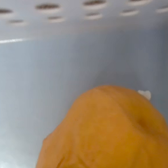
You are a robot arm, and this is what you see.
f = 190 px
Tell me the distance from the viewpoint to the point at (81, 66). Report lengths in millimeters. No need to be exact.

~102mm

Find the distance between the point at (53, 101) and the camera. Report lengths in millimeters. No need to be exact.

~104mm

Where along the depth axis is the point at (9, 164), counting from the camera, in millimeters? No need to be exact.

~108mm

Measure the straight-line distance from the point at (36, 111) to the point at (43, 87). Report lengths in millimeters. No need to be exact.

~13mm

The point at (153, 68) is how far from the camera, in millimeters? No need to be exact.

~102mm

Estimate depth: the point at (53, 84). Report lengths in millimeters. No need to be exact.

~103mm

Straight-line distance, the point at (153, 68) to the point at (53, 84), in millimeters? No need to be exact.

~53mm

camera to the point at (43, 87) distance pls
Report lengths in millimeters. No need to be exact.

~103mm

